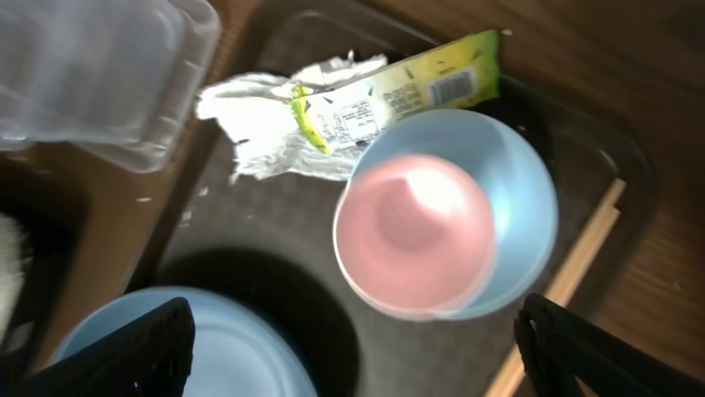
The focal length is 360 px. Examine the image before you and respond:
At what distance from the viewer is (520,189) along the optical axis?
8.64 inches

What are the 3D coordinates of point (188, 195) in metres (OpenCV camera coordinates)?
(-0.125, -0.001, 0.278)

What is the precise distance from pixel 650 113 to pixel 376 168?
20.3 centimetres

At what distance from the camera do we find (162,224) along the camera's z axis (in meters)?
0.28

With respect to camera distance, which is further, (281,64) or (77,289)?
(77,289)

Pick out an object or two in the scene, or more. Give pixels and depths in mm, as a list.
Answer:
- small light-blue bowl (518, 199): 223 mm
- crumpled white tissue (264, 121): 244 mm
- pink cup (413, 231): 179 mm
- small yellow-green printed wrapper (419, 82): 220 mm

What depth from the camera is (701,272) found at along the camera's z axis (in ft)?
0.77

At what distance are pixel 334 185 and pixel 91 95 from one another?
0.17m

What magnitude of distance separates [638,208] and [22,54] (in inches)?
14.66

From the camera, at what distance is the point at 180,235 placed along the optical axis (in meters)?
0.28

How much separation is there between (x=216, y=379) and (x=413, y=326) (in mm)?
157

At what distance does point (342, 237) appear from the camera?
0.576 feet

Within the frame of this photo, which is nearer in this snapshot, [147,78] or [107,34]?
[107,34]

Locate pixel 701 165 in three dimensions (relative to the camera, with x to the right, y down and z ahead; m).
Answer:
(0.232, -0.020, 0.233)

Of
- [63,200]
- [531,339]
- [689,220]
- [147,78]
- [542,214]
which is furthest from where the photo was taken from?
[63,200]

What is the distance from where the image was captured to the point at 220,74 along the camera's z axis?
26.7 centimetres

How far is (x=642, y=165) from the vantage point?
235 millimetres

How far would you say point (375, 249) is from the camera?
0.580ft
